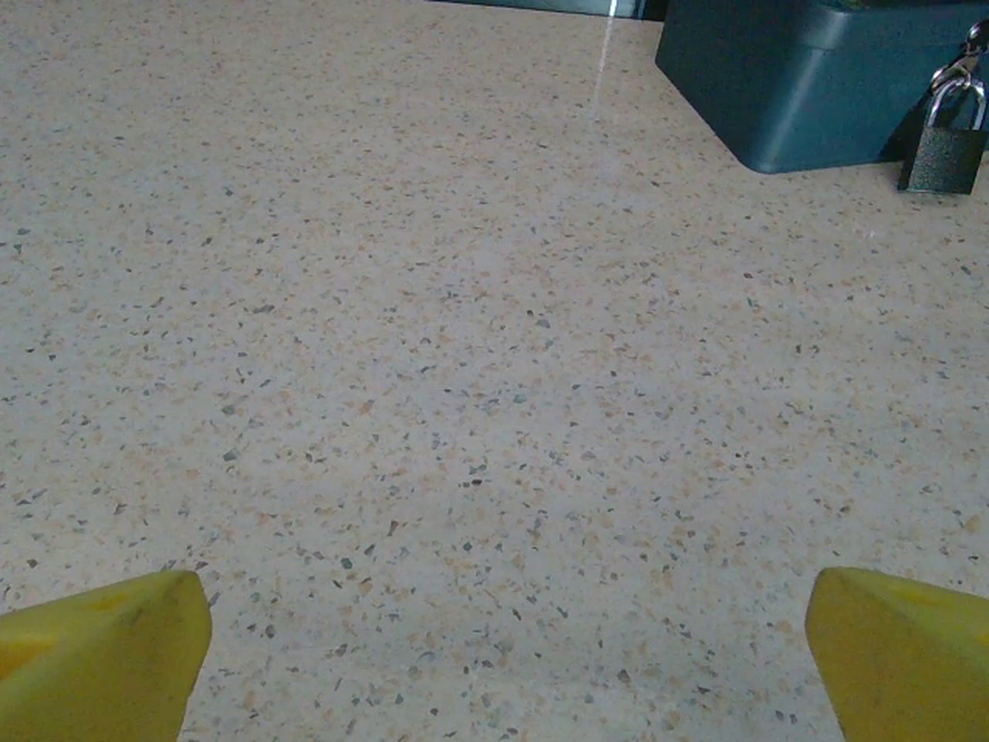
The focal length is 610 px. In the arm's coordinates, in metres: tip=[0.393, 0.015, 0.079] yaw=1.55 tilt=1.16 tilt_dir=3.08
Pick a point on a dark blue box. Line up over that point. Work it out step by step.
Dark blue box: at (795, 74)
Going straight down, the gripper lands at: (484, 700)
Offset right in the picture: about 0.129 m
Offset up in the picture: about 0.233 m
Picture right, in the arm's axes = (cos(yaw), sin(yaw)) = (cos(1.55), sin(1.55)) = (0.021, 1.000)
Picture up, in the arm's axes = (-sin(yaw), cos(yaw)) = (-1.000, 0.021)
Move = offset right * picture right + offset up * picture up = 0.129 * (0.021, 1.000) + 0.233 * (-1.000, 0.021) = (-0.230, 0.134) m
Target = tip + move = (0.393, 0.015) + (-0.230, 0.134) = (0.163, 0.149) m
Distance to move = sqrt((-0.230)^2 + 0.134^2) = 0.266 m
Lined up before moving (within 0.02 m)? 0.266 >= 0.02, so no
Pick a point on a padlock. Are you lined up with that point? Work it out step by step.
Padlock: at (940, 142)
Going straight down, the gripper lands at: (484, 700)
Offset right in the picture: about 0.206 m
Offset up in the picture: about 0.225 m
Picture right, in the arm's axes = (cos(yaw), sin(yaw)) = (cos(1.55), sin(1.55)) = (0.021, 1.000)
Picture up, in the arm's axes = (-sin(yaw), cos(yaw)) = (-1.000, 0.021)
Move = offset right * picture right + offset up * picture up = 0.206 * (0.021, 1.000) + 0.225 * (-1.000, 0.021) = (-0.221, 0.211) m
Target = tip + move = (0.393, 0.015) + (-0.221, 0.211) = (0.172, 0.226) m
Distance to move = sqrt((-0.221)^2 + 0.211^2) = 0.306 m
Lined up (within 0.02 m)? 0.306 >= 0.02, so no
